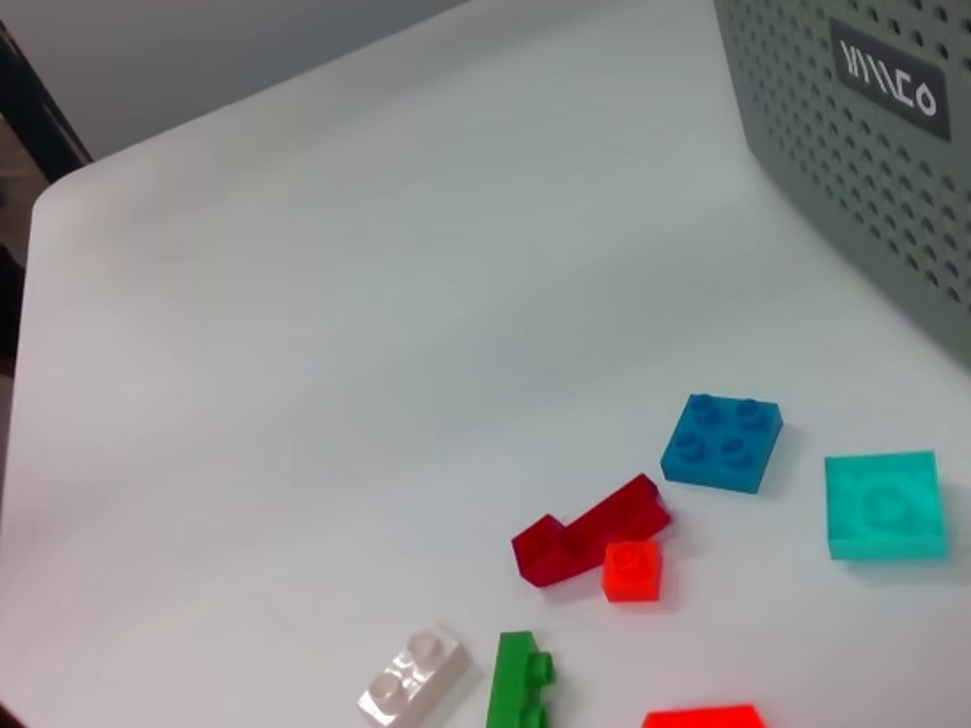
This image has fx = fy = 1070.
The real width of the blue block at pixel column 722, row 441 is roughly 0.032m.
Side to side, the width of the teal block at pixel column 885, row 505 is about 0.032m.
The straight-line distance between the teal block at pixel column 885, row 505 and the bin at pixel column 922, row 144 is 0.103m.
